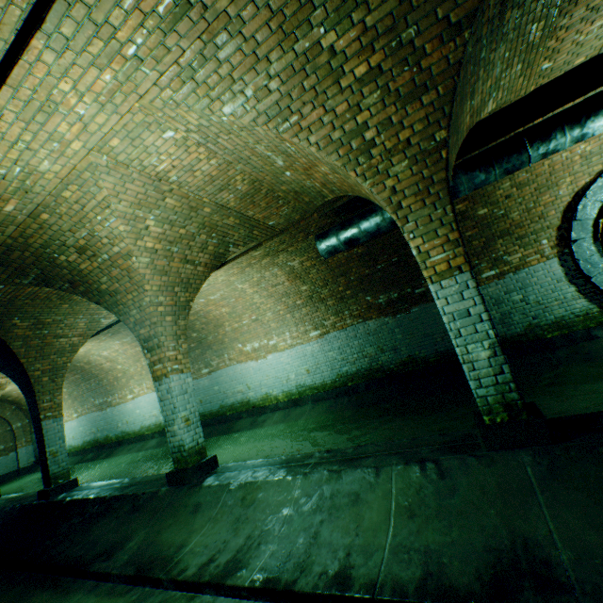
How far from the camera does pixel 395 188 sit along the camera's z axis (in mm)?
3434

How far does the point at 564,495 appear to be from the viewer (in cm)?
241

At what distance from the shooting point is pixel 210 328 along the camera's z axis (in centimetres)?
1114

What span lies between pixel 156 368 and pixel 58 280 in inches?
91.6

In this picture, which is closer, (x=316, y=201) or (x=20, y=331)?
(x=316, y=201)

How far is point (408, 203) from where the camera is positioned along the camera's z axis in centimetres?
342

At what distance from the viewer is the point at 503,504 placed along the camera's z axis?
101 inches

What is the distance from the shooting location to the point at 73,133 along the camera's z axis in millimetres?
3055

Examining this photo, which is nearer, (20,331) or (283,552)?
(283,552)

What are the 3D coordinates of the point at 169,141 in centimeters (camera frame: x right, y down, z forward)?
(-160, -193, 365)

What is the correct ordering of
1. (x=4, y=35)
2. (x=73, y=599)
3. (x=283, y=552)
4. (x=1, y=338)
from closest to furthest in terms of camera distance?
(x=4, y=35) → (x=283, y=552) → (x=73, y=599) → (x=1, y=338)

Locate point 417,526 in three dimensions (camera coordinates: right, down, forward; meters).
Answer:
(1.05, 2.02, 2.71)

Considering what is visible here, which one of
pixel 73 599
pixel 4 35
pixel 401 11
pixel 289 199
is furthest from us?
pixel 289 199

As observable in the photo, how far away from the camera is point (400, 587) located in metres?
2.22

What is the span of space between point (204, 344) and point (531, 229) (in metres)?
10.7

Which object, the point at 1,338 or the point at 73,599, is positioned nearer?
the point at 73,599

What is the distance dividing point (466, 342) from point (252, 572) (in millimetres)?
3125

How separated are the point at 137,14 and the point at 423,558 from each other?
4.77 m

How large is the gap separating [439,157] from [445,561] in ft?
12.0

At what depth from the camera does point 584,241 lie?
20.9 feet

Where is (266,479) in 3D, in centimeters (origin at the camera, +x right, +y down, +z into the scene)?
(-49, 247, 419)

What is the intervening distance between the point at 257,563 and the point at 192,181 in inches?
188

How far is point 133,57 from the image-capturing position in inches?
100
